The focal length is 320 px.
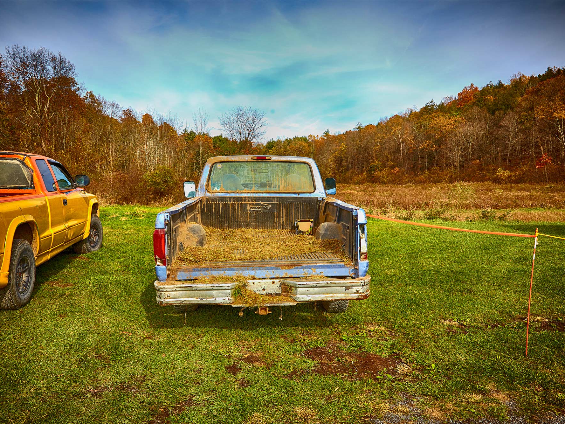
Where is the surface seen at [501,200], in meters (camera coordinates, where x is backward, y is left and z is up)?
(-21.86, -14.61, 0.79)

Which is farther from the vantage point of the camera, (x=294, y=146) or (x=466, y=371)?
(x=294, y=146)

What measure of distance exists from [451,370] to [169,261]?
2.67 m

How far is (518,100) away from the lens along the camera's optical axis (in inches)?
2154

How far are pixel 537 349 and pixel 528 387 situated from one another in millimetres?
755

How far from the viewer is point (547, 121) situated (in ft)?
147

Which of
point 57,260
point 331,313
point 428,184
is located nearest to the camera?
point 331,313

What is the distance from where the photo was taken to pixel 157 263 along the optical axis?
2904 millimetres

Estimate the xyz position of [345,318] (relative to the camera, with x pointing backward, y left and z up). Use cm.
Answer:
(-384, -75, -126)

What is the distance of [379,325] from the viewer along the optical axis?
365 cm

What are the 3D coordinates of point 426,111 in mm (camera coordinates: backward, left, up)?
(-77766, -34301, 23968)

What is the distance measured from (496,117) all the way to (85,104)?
61054 mm

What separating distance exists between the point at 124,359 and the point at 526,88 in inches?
2924

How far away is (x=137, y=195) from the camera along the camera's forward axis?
17104 mm

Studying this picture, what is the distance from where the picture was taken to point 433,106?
7848cm

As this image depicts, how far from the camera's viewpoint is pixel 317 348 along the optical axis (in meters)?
3.19

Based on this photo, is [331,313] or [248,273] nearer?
[248,273]

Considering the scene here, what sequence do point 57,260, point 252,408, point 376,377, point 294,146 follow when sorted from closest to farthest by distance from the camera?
point 252,408, point 376,377, point 57,260, point 294,146

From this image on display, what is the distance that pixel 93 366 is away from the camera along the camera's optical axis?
2.78m

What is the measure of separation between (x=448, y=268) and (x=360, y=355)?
11.6ft

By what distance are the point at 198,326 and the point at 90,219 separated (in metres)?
4.07

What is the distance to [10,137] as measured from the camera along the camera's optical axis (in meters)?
16.0

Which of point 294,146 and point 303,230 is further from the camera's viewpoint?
point 294,146
